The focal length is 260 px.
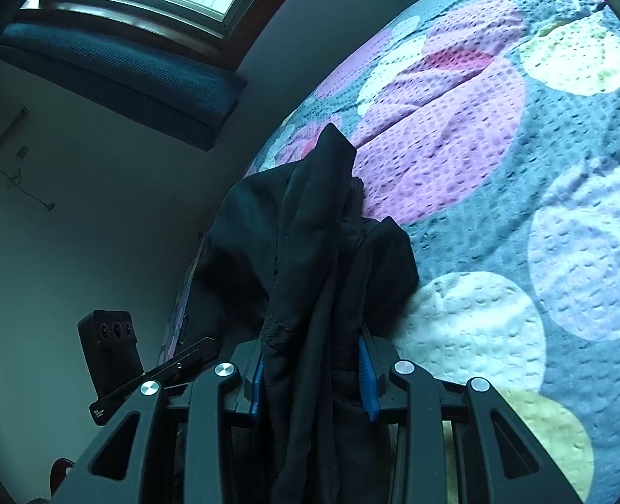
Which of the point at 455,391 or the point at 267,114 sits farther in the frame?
the point at 267,114

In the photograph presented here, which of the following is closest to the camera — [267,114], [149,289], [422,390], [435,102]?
[422,390]

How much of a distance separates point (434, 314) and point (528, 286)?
2.10 inches

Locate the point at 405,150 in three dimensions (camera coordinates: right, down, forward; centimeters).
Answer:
(7.7, -8.2, 18.7)

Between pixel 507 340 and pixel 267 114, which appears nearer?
pixel 507 340

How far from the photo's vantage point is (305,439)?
2.94 inches

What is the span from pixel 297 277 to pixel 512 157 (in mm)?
134

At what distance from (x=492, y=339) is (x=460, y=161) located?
11.0 centimetres

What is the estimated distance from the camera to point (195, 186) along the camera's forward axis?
104.3 cm

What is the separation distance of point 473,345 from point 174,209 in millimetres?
1427

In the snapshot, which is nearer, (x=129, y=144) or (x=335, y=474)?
(x=335, y=474)

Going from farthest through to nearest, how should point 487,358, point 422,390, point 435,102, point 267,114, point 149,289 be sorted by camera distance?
point 149,289
point 267,114
point 435,102
point 487,358
point 422,390

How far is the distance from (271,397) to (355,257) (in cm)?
6.8

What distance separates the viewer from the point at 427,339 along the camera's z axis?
4.71 inches

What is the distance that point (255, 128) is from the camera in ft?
2.415

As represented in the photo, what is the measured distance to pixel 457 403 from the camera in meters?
0.059

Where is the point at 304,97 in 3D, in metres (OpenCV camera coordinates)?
(-0.015, -0.416, 0.609)

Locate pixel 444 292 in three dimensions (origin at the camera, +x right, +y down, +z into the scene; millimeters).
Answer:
(71, 21, 122)

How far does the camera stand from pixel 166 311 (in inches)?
42.93

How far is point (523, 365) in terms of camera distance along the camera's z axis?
0.234ft

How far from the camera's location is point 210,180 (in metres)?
0.985

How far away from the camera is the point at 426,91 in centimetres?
18.4

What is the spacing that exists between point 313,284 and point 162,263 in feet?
4.188
